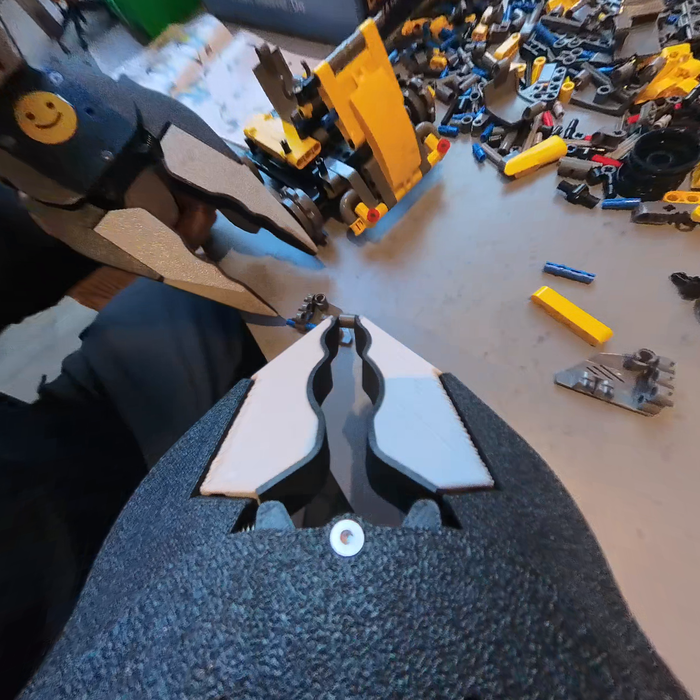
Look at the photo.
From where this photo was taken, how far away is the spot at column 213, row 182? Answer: roughly 6.6 inches
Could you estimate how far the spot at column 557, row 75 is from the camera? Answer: roughly 8.0 inches
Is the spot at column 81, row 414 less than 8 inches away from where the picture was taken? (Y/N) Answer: N
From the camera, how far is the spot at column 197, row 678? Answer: roughly 1.5 inches
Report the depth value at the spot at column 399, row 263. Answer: roughly 7.7 inches
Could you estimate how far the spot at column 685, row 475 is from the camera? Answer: roughly 4.8 inches
